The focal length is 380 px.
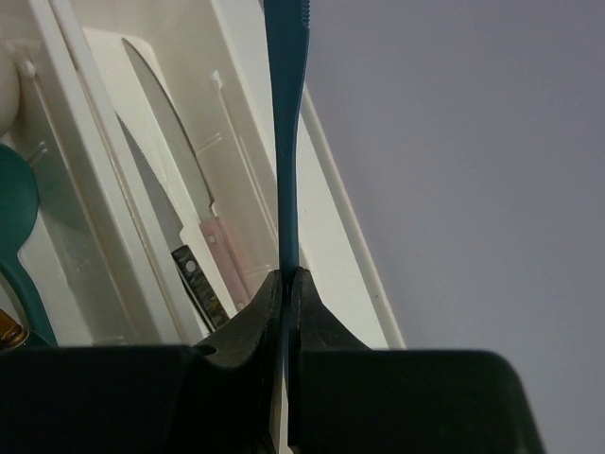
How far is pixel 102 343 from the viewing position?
0.537 ft

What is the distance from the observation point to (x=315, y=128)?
0.41 m

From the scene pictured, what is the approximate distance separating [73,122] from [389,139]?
0.31 metres

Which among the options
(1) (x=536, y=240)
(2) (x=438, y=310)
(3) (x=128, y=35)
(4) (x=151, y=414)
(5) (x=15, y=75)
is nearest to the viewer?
(4) (x=151, y=414)

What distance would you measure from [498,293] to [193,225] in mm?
300

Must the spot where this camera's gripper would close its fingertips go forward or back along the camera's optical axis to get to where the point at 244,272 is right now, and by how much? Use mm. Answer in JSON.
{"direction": "forward", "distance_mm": 91}

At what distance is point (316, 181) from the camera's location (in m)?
0.36

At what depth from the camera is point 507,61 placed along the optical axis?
31.1 cm

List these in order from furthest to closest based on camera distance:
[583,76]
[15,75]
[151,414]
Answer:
[583,76], [15,75], [151,414]

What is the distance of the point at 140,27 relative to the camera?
0.23 metres

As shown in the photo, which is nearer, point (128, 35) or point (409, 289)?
point (128, 35)

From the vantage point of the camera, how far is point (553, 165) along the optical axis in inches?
12.30

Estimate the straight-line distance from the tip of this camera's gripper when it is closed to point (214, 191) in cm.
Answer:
11.2

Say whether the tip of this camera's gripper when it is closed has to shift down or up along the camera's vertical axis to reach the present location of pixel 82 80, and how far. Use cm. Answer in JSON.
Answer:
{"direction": "up", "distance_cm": 7.6}

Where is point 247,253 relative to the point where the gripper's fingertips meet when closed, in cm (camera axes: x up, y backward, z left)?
(0.5, -8.7, 3.1)

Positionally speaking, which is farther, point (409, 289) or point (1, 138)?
point (409, 289)

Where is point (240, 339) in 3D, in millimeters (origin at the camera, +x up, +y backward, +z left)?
(-24, -82, 14)

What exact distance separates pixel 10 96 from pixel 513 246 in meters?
0.38

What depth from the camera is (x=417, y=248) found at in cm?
39.7

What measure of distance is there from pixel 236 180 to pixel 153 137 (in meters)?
0.06

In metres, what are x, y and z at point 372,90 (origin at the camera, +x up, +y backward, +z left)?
(0.142, -0.379, -0.070)

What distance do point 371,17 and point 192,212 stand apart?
270 mm

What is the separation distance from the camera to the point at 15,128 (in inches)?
6.23

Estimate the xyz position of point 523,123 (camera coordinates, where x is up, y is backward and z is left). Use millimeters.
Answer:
(91, -317, -187)

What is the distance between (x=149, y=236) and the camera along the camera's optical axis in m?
0.14

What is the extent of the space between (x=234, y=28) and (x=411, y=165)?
0.21 m

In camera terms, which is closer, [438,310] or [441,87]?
[441,87]
